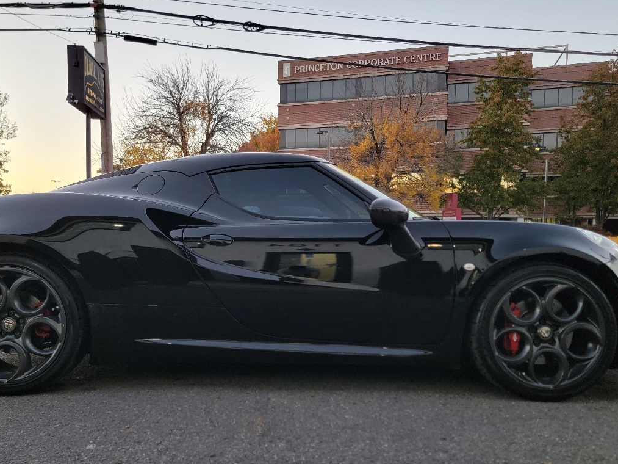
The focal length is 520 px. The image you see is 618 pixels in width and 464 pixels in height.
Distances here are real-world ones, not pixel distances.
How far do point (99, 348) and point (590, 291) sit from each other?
2.46 meters

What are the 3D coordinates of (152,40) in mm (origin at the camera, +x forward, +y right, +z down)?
(13917, -4171, -5093)

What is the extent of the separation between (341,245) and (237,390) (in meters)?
0.92

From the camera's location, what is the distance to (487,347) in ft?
8.52

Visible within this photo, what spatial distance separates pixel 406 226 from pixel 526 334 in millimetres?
782

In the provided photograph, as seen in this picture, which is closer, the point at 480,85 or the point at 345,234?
the point at 345,234

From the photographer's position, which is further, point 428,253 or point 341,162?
point 341,162

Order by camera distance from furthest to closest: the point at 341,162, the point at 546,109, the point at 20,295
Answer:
the point at 546,109 → the point at 341,162 → the point at 20,295

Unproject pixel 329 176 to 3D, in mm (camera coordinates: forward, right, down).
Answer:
(2886, 108, -300)

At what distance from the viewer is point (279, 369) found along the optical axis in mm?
3061

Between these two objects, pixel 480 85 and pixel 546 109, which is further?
pixel 546 109

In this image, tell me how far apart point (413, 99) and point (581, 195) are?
46.6 feet

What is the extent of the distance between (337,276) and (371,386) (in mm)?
654

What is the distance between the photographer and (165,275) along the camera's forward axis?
102 inches

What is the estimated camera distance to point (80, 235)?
2599 mm

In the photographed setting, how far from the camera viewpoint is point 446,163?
32.7 m

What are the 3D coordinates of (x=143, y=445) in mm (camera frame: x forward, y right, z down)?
(1971, -641, 827)

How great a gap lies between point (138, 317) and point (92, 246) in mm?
428

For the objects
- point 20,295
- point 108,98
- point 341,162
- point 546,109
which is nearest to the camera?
point 20,295

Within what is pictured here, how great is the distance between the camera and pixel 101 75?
13.4 meters

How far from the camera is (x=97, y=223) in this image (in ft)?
8.59

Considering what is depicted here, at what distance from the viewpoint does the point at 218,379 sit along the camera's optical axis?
9.32ft

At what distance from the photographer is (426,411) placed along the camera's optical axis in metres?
2.40
